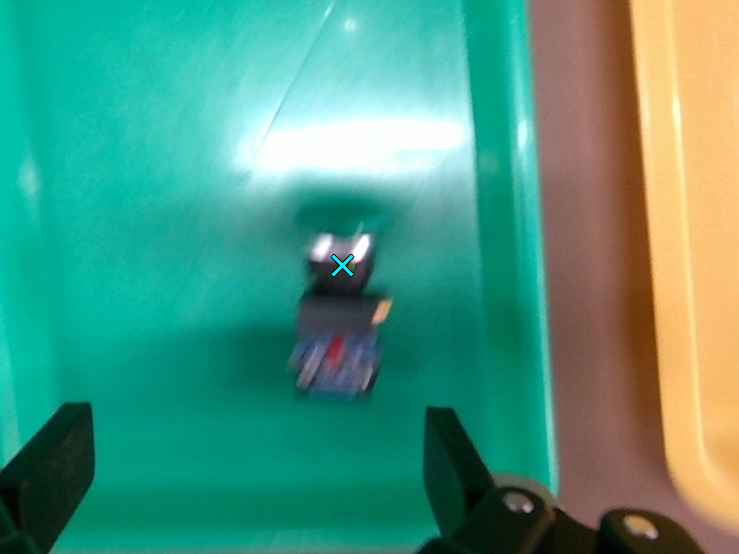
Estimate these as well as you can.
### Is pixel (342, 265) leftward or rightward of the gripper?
right

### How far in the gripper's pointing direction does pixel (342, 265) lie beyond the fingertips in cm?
7.3

